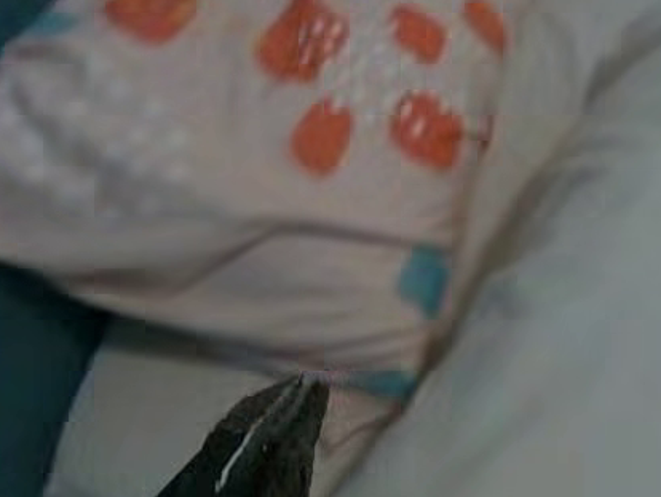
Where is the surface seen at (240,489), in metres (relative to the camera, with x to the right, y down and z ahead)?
(-0.011, 0.030, 0.080)

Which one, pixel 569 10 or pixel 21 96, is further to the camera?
pixel 569 10

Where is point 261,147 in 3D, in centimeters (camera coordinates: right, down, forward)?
(-4.2, -6.2, 42.2)

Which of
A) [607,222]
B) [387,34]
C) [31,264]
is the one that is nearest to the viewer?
[607,222]

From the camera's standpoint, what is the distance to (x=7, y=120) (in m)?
0.407

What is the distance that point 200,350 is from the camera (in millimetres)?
502

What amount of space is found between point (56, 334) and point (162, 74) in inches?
8.36

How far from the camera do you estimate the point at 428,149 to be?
18.26 inches

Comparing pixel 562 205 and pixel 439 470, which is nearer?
pixel 439 470

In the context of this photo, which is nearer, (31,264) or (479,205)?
(31,264)

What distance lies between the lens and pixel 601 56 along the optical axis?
0.619 m

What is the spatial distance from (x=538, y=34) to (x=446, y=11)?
162mm

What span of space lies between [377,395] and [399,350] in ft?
0.117

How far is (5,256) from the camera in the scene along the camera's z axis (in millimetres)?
408

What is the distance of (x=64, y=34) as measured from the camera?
0.433 meters

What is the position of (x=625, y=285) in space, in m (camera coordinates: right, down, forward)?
(0.131, 0.016, 0.275)

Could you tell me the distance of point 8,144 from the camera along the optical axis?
1.326ft

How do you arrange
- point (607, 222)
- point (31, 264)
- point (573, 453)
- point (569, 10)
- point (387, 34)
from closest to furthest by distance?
point (573, 453)
point (607, 222)
point (31, 264)
point (387, 34)
point (569, 10)

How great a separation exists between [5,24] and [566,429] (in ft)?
1.377

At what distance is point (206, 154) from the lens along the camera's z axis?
0.412 metres

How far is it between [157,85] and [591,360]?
0.310 meters

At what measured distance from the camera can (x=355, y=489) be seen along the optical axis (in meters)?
0.312

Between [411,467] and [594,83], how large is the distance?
457 mm
